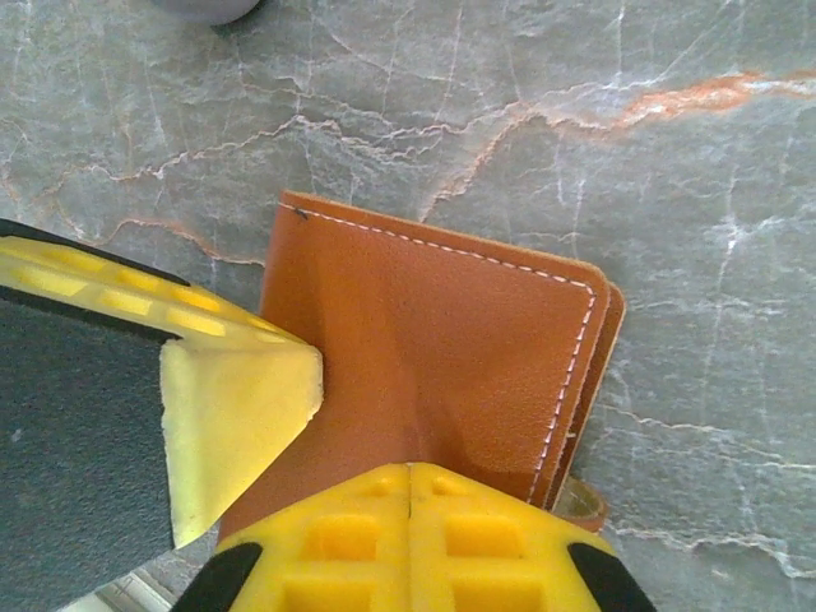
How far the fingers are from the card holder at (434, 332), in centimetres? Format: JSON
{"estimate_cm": 3}

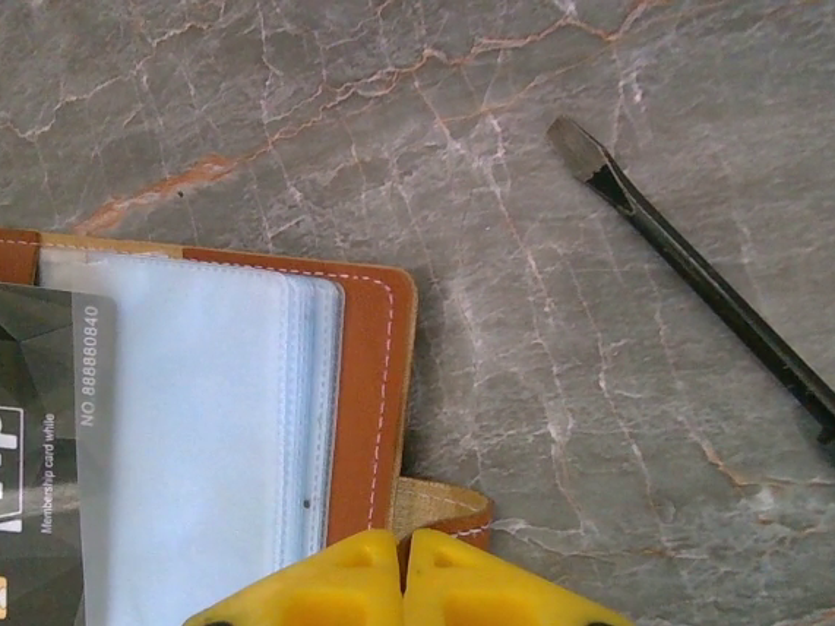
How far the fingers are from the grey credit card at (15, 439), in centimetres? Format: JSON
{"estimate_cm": 10}

